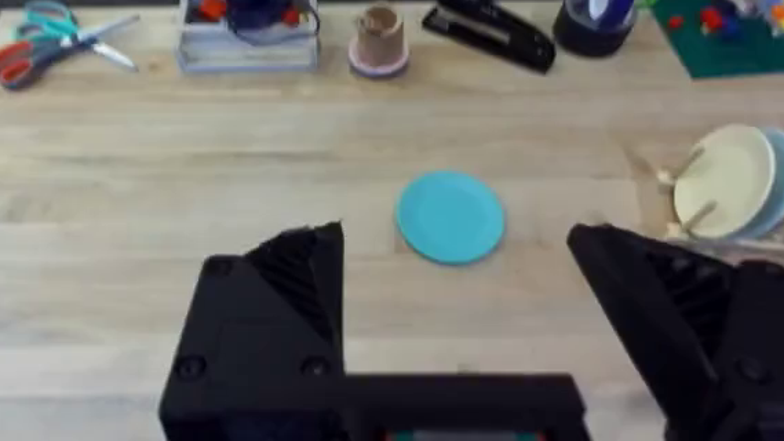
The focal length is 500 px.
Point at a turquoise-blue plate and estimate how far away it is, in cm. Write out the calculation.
Location: (449, 211)
Opposite edges: (396, 217), (503, 217)
Size in the image = 503 - 396 = 107 px
Actual size ≈ 11.6 cm
Depth = focal length * actual size / size in the image = 500 * 11.6 / 107 = 54.2 cm
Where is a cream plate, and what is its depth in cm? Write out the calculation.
Location: (728, 178)
Opposite edges: (696, 234), (756, 128)
Size in the image = sqrt((756 - 696)^2 + (234 - 128)^2) = 122 px
Actual size ≈ 11.2 cm
Depth = focal length * actual size / size in the image = 500 * 11.2 / 122 = 45.9 cm
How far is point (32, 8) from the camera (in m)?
0.740
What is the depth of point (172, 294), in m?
0.513
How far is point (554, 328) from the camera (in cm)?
48.9
